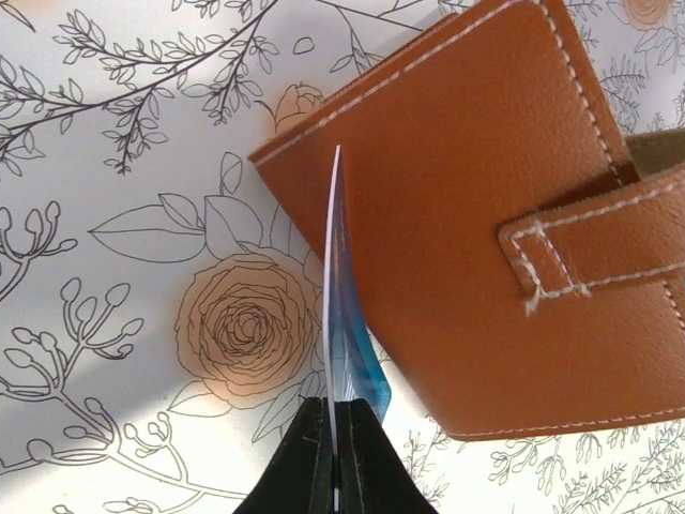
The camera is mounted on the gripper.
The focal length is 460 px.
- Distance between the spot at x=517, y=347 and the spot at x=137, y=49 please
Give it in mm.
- The distance is about 114 mm.
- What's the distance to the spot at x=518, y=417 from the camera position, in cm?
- The spot at x=518, y=417 sits about 12.6 cm away.
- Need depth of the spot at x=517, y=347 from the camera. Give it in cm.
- About 11.3 cm.
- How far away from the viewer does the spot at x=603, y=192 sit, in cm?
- I'd estimate 8.7 cm.
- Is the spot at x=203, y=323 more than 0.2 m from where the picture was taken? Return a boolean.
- False
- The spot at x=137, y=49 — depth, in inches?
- I'd say 4.1 in.
